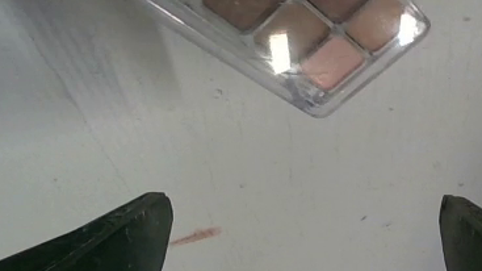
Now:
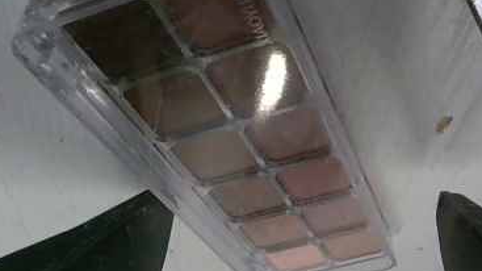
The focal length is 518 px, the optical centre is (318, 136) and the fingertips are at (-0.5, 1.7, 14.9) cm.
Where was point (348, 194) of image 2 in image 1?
out of view
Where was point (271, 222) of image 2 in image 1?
[282, 21]
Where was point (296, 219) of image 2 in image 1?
[305, 7]
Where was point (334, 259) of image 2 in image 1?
[369, 51]
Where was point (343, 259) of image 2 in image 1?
[378, 48]
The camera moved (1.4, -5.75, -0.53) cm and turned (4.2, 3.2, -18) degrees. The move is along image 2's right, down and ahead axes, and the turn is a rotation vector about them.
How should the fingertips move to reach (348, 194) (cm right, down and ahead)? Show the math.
In image 1: out of view, so can't triangulate
Depth by eye ≈ 15.8 cm
Right of the camera = (x - centre x) · depth / focal length = (348 - 318) · 15.8 / 518 = 0.9 cm
Down from the camera = (y - centre y) · depth / focal length = (194 - 136) · 15.8 / 518 = 1.8 cm
Offset = (right, down, depth) - fingertips = (0.9, 1.8, 15.8) - (-0.5, 1.7, 14.9) = (1.4, 0.1, 0.9) cm
Would the fingertips close on that exact spot? yes
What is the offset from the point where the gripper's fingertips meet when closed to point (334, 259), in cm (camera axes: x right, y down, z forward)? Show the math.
In image 1: (369, 51)
Lens distortion: small
Without the rotation = (369, 51) rotated by (-4.2, -3.2, 18) degrees = (358, 104)
Disparity in y = 104 - 259 = -155 px
Pixels from centre = 104 - 136 = -32 px
Depth = (focal length · move down - pixels from centre · move ahead) / disparity = (518 · (-5.75) - (-32) · (-0.53)) / (-155) = (-2978.5 - 16.96) / (-155) = -2995.46 / (-155) = 19.3 cm
Right of the camera = (x - centre x) · depth / focal length = (334 - 318) · 19.3 / 518 = 0.6 cm
Down from the camera = (y - centre y) · depth / focal length = (259 - 136) · 19.3 / 518 = 4.6 cm
Offset = (right, down, depth) - fingertips = (0.6, 4.6, 19.3) - (-0.5, 1.7, 14.9) = (1.1, 2.9, 4.4) cm
Would the fingertips close on that exact spot? no
